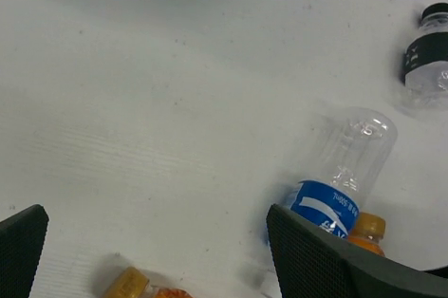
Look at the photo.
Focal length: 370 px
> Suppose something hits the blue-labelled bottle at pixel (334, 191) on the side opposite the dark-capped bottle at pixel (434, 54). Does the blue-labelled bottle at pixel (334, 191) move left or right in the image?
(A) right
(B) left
(A) right
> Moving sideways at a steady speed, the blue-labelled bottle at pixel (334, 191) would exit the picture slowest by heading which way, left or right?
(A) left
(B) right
(A) left
